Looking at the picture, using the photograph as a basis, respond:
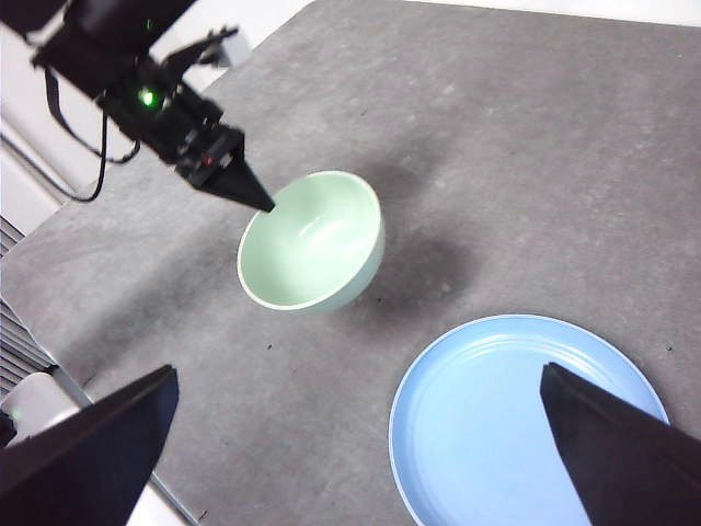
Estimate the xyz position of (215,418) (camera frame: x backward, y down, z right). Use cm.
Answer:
(-47.1, 14.9, -13.7)

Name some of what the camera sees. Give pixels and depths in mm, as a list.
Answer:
- bowl (312, 242): 486 mm
- plate (526, 429): 389 mm

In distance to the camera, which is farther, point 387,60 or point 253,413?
point 387,60

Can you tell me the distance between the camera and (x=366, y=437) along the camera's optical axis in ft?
1.38

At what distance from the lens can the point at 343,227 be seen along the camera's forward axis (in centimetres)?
47.8

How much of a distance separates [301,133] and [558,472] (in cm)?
54.2

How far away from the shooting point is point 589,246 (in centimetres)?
47.4

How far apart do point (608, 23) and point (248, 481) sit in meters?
0.72

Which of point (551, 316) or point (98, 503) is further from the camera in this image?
point (551, 316)

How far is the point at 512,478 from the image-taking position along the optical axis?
370 mm

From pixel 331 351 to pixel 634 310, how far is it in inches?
10.71

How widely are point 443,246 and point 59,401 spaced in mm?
445

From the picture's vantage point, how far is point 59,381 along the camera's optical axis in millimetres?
558

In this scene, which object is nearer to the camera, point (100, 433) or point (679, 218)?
point (100, 433)

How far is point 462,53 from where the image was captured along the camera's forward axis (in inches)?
28.63

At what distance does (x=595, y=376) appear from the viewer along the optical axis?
0.39 m

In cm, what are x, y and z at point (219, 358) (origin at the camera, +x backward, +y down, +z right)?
(-51.2, 10.1, -14.4)

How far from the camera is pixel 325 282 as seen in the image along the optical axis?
1.513ft
